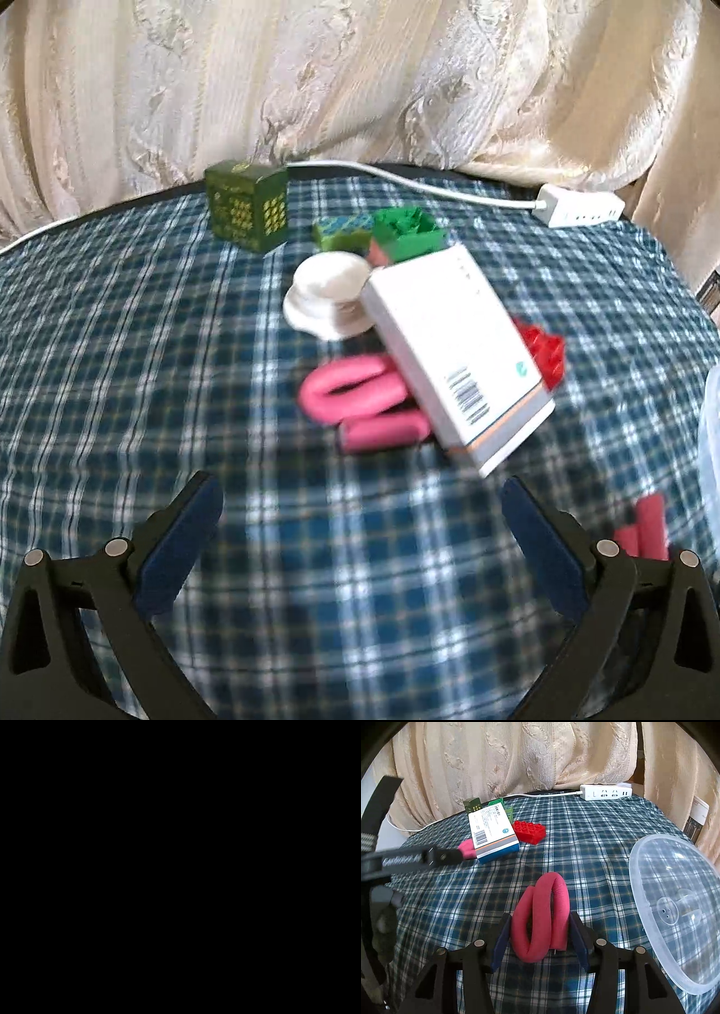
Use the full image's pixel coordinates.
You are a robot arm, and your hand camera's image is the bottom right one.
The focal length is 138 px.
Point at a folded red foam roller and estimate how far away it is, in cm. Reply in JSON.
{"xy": [545, 915], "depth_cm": 10.4}
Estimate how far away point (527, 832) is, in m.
0.21
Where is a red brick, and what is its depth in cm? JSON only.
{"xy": [529, 832], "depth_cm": 20.6}
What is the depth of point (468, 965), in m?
0.05
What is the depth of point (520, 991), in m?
0.09
